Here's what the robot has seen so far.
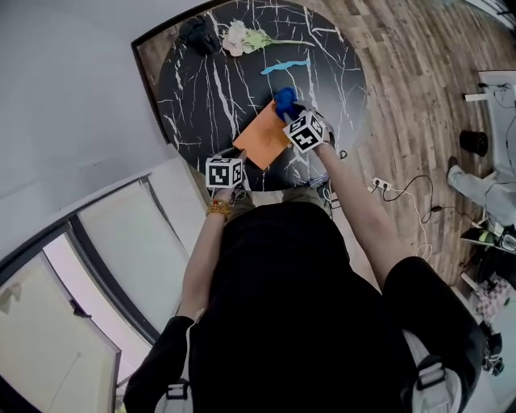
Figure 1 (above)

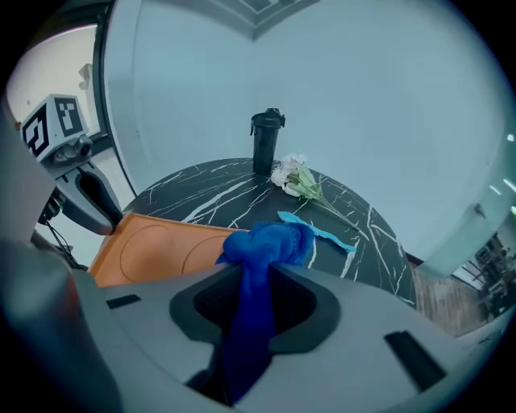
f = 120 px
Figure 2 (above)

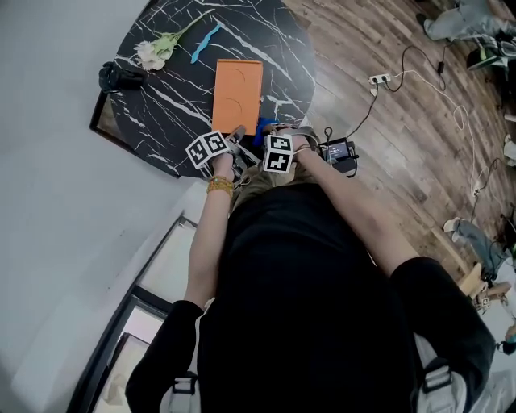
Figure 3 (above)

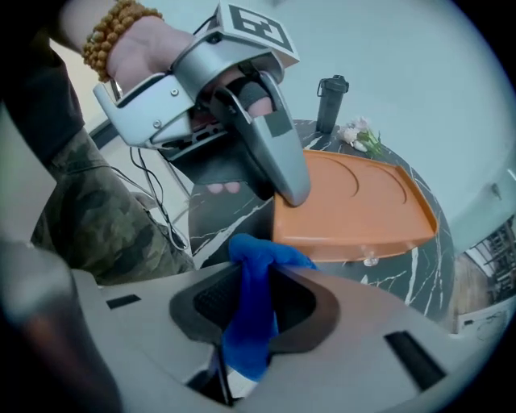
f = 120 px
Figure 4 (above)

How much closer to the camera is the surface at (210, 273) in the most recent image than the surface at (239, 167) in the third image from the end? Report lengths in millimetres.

403 mm

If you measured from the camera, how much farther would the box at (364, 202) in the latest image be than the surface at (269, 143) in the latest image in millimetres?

22 mm

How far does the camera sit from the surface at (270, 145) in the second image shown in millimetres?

368 mm

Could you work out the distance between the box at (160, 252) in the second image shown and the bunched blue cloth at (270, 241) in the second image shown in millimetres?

133 mm

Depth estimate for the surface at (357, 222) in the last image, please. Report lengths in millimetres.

97 mm

